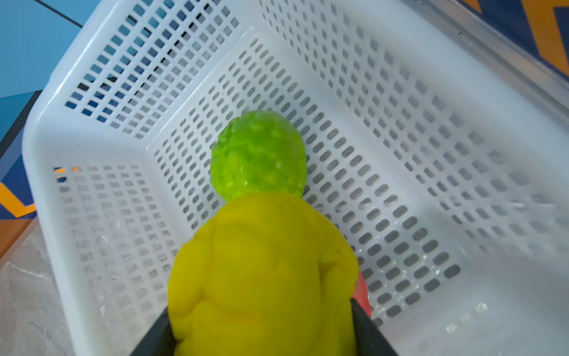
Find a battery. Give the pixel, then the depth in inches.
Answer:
I'd need a view that shows the battery, and this one doesn't.
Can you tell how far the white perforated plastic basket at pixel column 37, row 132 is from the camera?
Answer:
roughly 8.5 in
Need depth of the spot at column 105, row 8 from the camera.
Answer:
roughly 7.6 in
